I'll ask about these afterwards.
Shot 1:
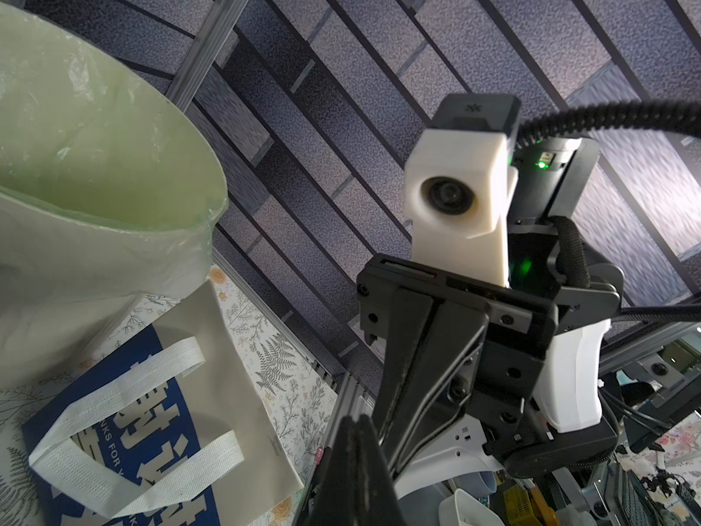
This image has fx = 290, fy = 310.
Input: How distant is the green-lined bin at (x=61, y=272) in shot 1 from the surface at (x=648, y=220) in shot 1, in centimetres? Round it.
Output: 83 cm
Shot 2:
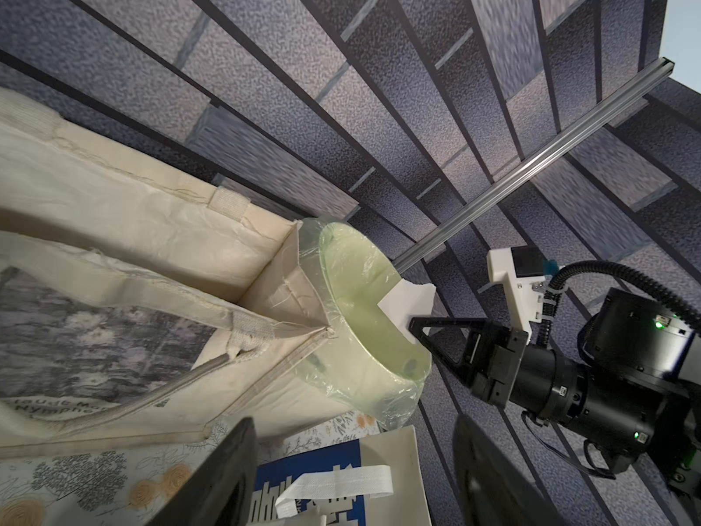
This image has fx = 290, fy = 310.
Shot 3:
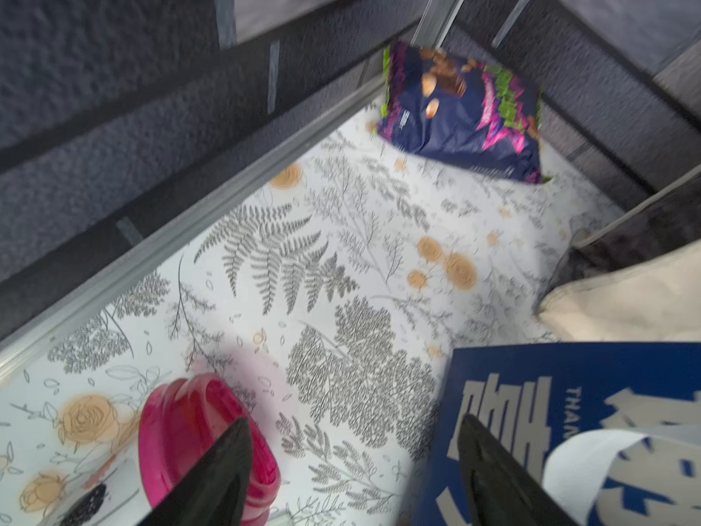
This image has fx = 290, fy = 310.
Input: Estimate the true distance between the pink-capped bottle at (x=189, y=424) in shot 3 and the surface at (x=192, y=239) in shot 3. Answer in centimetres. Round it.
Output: 15 cm
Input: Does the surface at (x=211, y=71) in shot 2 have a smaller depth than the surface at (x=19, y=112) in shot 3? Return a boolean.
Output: false
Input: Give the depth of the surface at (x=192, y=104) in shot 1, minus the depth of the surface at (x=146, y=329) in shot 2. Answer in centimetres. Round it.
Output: 41 cm
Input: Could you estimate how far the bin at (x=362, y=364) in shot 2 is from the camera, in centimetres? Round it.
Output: 35 cm
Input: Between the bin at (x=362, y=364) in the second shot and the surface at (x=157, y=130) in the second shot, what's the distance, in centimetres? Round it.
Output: 41 cm
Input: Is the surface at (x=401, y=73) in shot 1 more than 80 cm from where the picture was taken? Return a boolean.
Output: false
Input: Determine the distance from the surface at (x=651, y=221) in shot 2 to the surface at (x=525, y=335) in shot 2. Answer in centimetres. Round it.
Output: 59 cm
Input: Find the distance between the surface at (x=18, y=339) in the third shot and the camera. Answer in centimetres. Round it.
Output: 21 cm
